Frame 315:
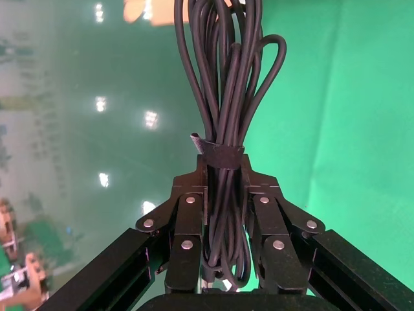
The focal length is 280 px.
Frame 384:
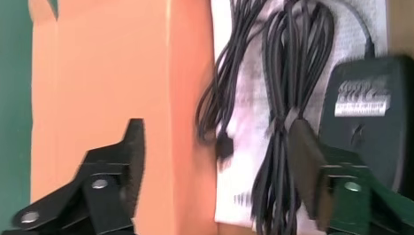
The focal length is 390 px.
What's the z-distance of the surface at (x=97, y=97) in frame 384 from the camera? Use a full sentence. The surface at (x=97, y=97) in frame 384 appears at a camera distance of 16.1 inches.
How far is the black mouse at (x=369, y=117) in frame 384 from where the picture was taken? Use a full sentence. The distance between the lens and the black mouse at (x=369, y=117) in frame 384 is 9.2 inches.
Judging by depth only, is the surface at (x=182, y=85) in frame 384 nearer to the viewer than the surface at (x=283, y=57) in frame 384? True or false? false
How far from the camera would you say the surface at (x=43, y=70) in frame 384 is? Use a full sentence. The camera's distance to the surface at (x=43, y=70) in frame 384 comes out to 19.4 inches.
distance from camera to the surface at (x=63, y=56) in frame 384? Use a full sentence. The scene depth at the surface at (x=63, y=56) in frame 384 is 18.1 inches.
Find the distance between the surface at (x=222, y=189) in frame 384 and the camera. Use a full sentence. From where the picture was taken, the surface at (x=222, y=189) in frame 384 is about 12.8 inches away.
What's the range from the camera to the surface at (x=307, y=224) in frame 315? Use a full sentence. The camera is separated from the surface at (x=307, y=224) in frame 315 by 4.2 inches.
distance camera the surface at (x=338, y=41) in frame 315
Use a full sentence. The distance between the lens and the surface at (x=338, y=41) in frame 315 is 11.8 inches.
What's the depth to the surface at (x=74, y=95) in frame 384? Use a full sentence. The camera is separated from the surface at (x=74, y=95) in frame 384 by 17.3 inches.
